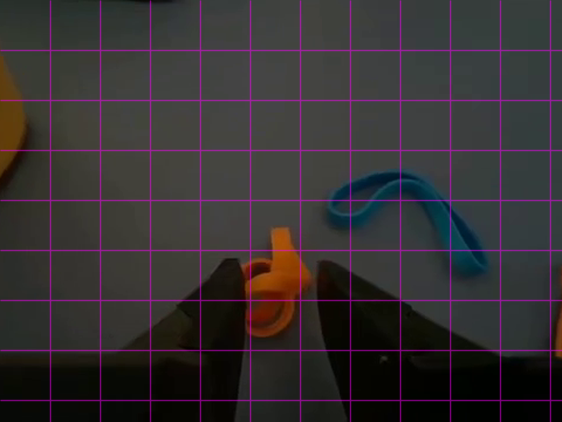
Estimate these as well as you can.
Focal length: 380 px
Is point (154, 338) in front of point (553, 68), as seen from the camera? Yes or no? Yes.
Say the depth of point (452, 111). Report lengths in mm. 180 millimeters.
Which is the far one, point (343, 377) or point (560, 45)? Point (560, 45).
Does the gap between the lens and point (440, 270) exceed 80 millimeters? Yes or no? Yes.
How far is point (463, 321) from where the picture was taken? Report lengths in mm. 128 millimeters.
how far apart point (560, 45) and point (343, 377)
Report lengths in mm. 217 millimeters.
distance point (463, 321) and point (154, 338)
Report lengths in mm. 106 millimeters.
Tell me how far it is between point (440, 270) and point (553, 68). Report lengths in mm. 136 millimeters.
